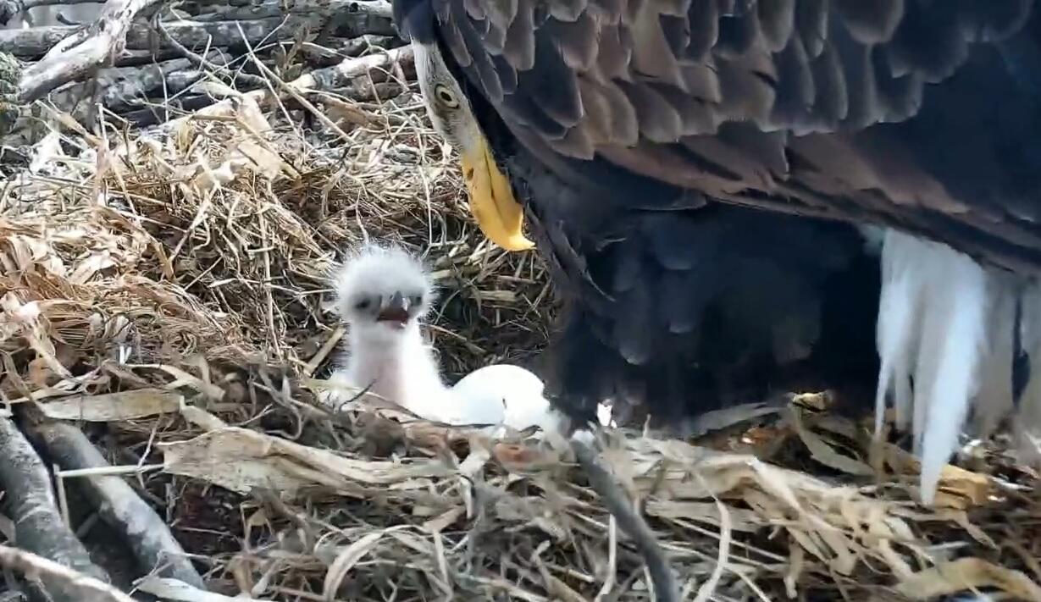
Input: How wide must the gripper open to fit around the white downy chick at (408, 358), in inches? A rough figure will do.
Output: About 3 in, judging by the image.
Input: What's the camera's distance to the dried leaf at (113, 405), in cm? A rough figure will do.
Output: Roughly 79 cm.
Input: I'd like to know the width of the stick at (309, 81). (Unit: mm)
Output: Roughly 13 mm.
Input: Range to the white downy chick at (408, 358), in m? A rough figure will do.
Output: Depth: 0.97 m.
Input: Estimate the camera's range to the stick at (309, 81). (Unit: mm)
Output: It's roughly 1276 mm from the lens.
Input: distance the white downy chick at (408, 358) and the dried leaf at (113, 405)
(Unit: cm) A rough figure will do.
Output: About 21 cm.
